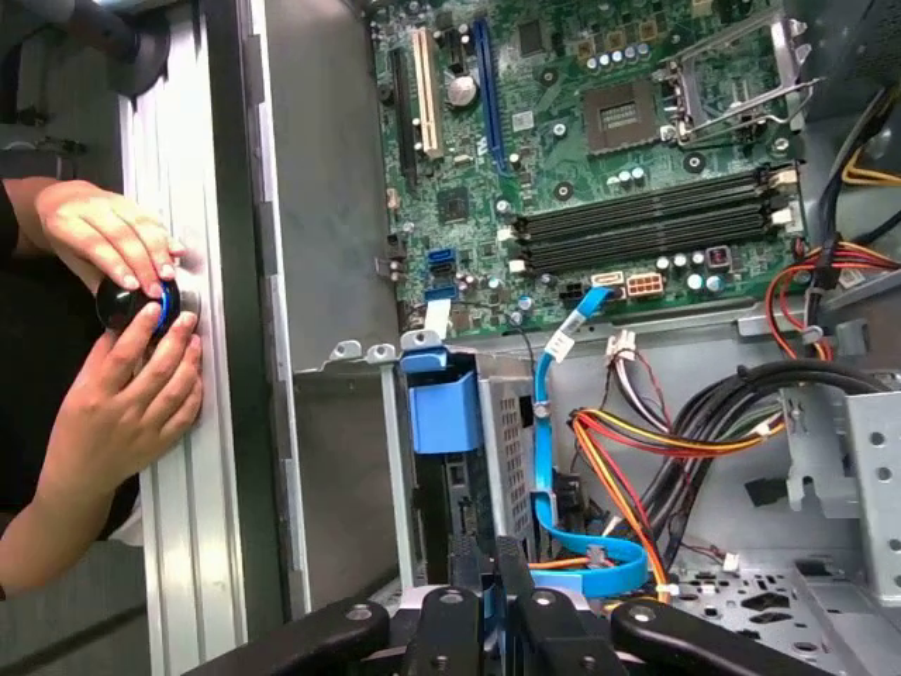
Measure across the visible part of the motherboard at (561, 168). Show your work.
True span ≈ 24.9 cm
Opposite edges: (386, 168), (796, 168)
Span in pixels = 796 - 386 = 410 px
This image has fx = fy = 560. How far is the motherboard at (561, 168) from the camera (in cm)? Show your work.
Distance from the camera = focal length · true span / span in pixels = 560 · 24.9 / 410 = 34.0 cm
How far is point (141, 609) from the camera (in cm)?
135.3
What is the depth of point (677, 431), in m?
0.284
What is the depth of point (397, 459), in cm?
22.4
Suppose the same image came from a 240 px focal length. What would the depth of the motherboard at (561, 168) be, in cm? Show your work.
Distance from the camera = focal length · true span / span in pixels = 240 · 24.9 / 410 = 14.6 cm
